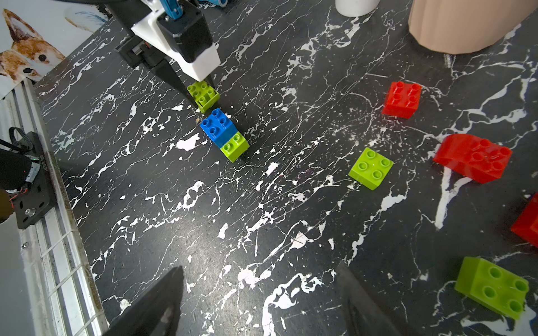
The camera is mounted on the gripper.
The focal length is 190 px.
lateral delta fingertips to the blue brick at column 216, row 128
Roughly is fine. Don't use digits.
five centimetres to the left
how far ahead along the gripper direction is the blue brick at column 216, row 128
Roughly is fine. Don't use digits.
sixteen centimetres
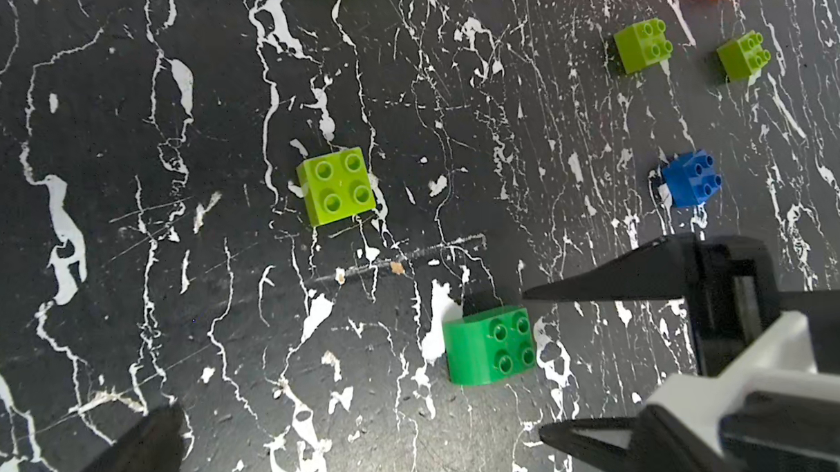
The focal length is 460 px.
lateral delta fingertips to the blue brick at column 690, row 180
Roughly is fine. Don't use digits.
twenty-one centimetres to the right
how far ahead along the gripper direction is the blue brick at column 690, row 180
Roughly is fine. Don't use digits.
twenty-five centimetres
